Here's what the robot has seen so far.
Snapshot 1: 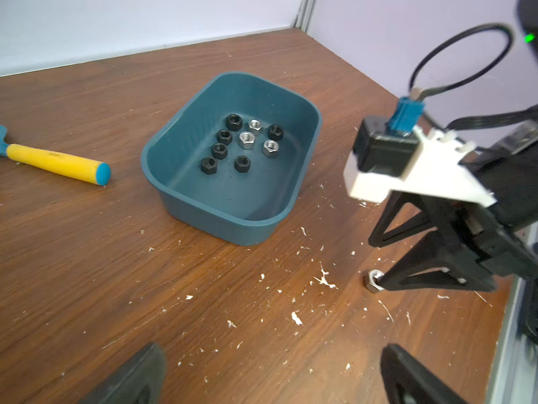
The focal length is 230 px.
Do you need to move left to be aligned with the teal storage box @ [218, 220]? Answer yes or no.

yes

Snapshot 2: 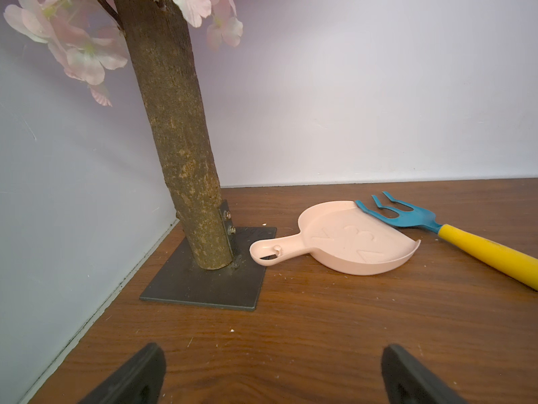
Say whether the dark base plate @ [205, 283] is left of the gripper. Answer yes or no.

yes

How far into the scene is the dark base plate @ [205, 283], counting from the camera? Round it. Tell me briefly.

Estimated at 28 cm.

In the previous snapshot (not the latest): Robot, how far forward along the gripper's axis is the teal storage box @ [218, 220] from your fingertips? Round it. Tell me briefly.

Something like 14 cm.

